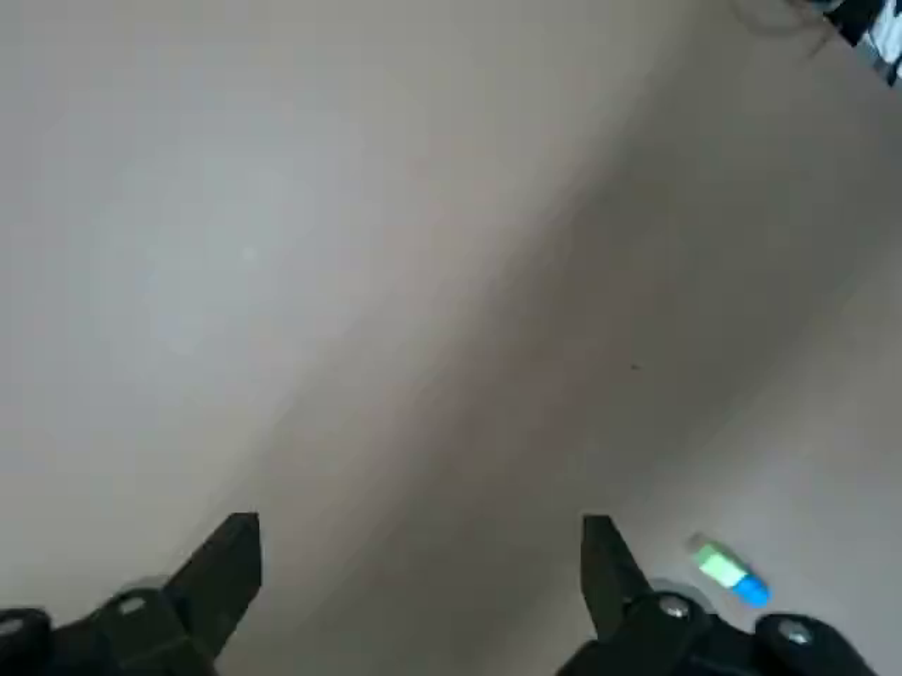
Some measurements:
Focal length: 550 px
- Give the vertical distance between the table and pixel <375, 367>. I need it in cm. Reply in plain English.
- Its height is 0.0 centimetres.
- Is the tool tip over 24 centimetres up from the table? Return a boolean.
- True.
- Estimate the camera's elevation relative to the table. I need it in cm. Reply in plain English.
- The camera is at 46.3 centimetres.
